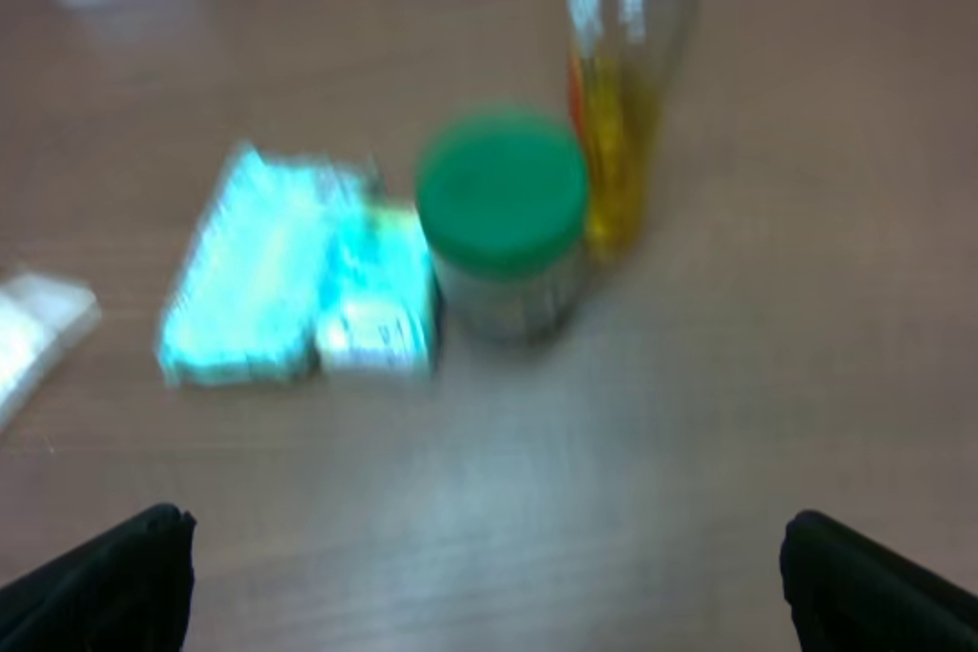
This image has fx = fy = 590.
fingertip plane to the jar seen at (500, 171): 14.6 cm
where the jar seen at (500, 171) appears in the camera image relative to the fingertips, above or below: above
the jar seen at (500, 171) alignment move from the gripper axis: 0.1 cm to the left, 3.3 cm up
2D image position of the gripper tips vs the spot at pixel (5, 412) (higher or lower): lower
